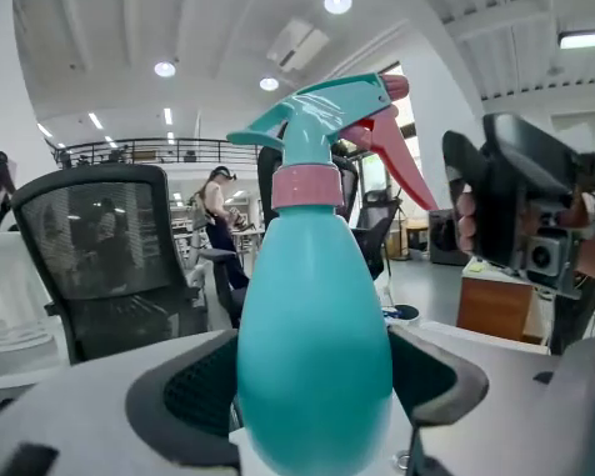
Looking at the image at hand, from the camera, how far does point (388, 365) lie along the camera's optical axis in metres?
0.082

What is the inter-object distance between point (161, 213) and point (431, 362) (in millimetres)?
521

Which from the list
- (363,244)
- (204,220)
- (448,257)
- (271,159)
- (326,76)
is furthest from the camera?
(326,76)

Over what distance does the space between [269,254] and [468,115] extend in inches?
157.22

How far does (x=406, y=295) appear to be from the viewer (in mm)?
1715

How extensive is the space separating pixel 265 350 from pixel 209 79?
658.0 cm

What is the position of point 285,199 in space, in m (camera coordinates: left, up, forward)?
(0.007, 0.021, 0.100)

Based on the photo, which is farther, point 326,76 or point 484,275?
point 326,76

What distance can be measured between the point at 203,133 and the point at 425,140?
5762 mm

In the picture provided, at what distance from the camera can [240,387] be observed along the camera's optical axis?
86mm

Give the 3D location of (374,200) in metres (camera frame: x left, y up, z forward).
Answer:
(-0.699, 0.347, 1.618)

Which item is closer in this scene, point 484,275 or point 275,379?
point 275,379

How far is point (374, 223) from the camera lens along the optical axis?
153.7cm

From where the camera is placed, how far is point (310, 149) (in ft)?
0.330

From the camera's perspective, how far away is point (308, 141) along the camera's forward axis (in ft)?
0.333

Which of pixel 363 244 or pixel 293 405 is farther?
pixel 363 244

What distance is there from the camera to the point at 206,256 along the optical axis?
0.711 metres

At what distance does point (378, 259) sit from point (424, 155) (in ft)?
9.598

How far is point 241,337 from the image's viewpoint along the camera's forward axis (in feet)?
0.301

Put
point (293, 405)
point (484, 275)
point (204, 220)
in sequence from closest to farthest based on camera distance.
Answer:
point (293, 405)
point (484, 275)
point (204, 220)

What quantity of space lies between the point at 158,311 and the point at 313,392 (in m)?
0.608

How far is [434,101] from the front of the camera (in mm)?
2485

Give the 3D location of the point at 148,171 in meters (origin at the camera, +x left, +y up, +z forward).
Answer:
(0.327, 0.143, 0.344)
